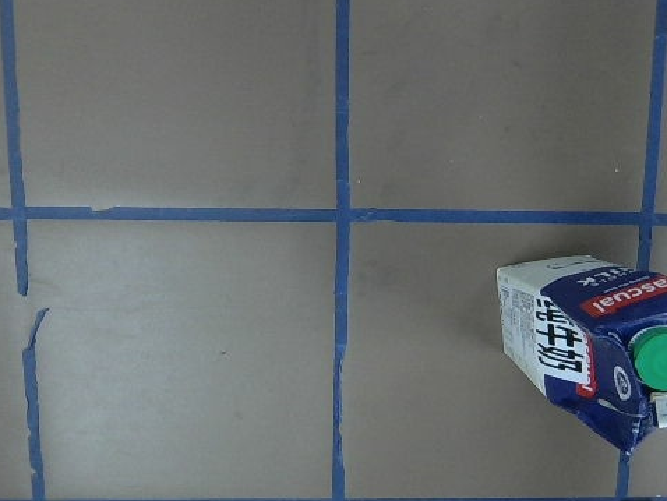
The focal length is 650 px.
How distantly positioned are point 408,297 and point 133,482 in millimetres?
268

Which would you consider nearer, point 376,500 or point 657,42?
point 657,42

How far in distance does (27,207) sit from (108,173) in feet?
0.22

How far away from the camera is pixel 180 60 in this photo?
488 millimetres

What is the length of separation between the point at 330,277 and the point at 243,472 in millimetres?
176

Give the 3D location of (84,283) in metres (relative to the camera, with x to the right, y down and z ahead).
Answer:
(-0.191, 0.026, 0.509)

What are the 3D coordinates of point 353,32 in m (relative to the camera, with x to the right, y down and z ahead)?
(0.015, -0.159, 0.483)

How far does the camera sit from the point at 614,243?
0.50 meters

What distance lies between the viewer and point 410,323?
1.664ft

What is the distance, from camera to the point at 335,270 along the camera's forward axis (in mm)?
504

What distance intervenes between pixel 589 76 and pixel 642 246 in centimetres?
13.7

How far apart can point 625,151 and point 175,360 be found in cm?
38.4

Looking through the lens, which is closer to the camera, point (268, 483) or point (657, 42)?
point (657, 42)

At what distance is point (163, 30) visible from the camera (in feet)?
1.59

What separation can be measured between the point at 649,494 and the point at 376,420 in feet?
0.79

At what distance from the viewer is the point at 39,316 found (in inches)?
20.20

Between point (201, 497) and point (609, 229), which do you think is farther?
point (201, 497)

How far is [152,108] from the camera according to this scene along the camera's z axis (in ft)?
1.62

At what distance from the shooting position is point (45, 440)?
0.53m

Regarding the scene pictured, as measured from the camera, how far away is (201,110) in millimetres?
492

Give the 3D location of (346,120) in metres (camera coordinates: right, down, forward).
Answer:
(0.010, -0.097, 0.490)
